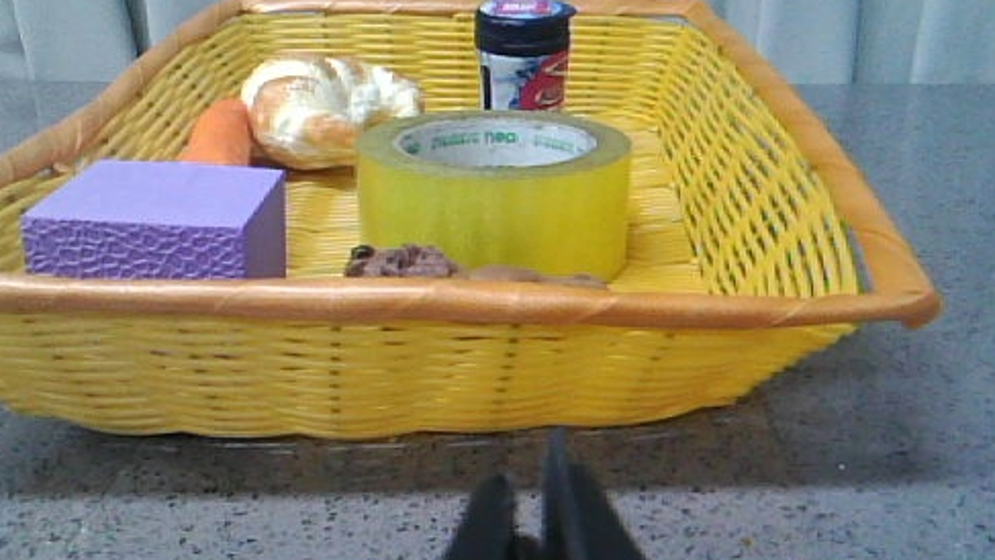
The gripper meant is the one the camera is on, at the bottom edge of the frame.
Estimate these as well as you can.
### Going 400 millimetres along the direction the fingers point: short of the purple sponge at pixel (160, 219) still?
No

### Measure how far the bread roll at pixel (325, 103) is from the gripper's fingertips.
~407 millimetres

### Relative distance to fingertips: is the yellow basket at pixel (485, 350) or the tape at pixel (495, 189) closer?
The yellow basket

### Please say if the purple sponge at pixel (160, 219) is on the left or right of the tool.
Left

### if the hand moves 500 millimetres straight ahead, does it still fall short of the dark jar at pixel (526, 52)
No

### Left or right: where is the carrot at pixel (221, 133) relative to the jaws?
Left

### how far forward along the tool axis is the carrot at pixel (221, 133) relative to the finger tips
~344 millimetres

